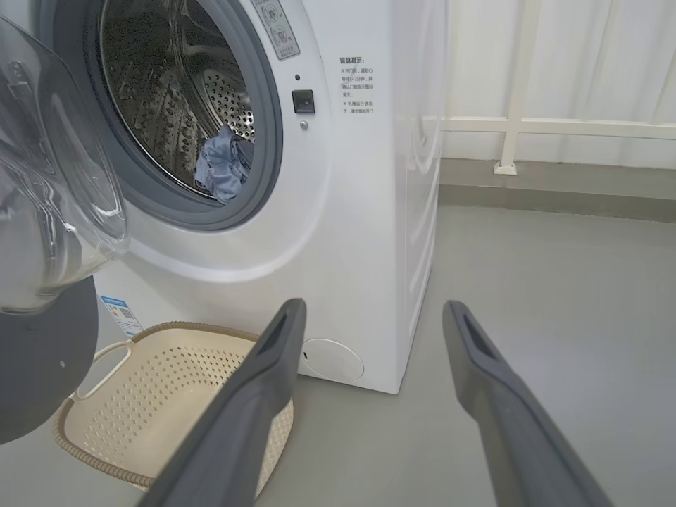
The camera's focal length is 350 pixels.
[request] Which is nearest the camera out of point (167, 22) and point (520, 276)?
[reply] point (167, 22)
[request] dist point (648, 27) to point (167, 22)?
[reply] 105.3 cm
[request] Taking depth into account, what's the distance between point (520, 276) and point (308, 56)?
[reply] 65.3 cm
[request] Where along the depth axis is point (316, 91), counting from the camera?
[reply] 32.6 cm
[request] Tell me the distance from the camera to point (308, 56).
[reply] 31.1 cm
[request] Looking at this photo, is point (88, 434) or point (648, 27) farther from where the picture was taken?
[reply] point (648, 27)
[request] Estimate depth: point (400, 22).
[reply] 27.5 cm
[request] Can you estimate how far point (88, 434) is from point (316, 91)?
[reply] 53.2 cm
